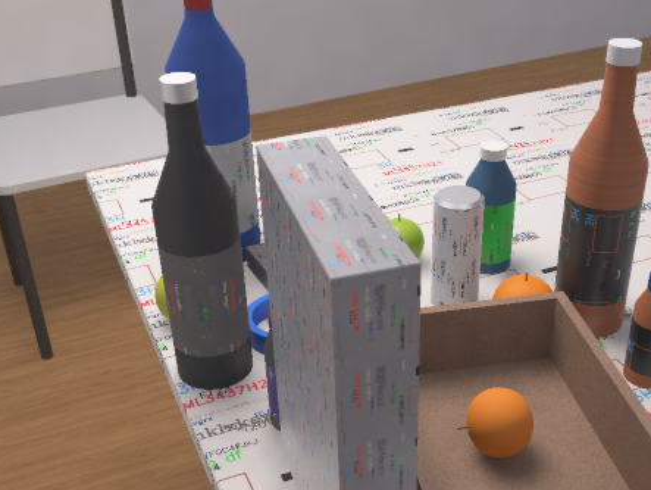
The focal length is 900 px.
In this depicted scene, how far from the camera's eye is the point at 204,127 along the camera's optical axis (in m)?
1.00

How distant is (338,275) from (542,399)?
421mm

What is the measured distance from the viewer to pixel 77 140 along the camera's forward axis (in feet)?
7.00

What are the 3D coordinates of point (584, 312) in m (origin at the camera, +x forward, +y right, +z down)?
(0.917, 0.268, 0.070)

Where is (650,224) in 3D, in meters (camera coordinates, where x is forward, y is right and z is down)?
(1.141, 0.419, -0.027)

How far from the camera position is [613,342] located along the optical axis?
36.24 inches

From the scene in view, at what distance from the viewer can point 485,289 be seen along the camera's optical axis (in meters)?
1.02

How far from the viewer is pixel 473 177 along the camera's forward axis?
3.315ft

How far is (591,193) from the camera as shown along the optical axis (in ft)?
2.81

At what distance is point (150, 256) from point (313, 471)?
0.53 meters

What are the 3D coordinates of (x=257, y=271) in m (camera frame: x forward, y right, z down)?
(1.051, -0.079, 0.031)

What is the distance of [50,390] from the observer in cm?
205.6

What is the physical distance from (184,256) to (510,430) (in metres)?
0.32

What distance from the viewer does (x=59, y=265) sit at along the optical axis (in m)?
2.55

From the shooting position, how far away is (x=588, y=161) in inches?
33.40

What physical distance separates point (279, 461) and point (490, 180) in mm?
405

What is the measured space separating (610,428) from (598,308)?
181mm
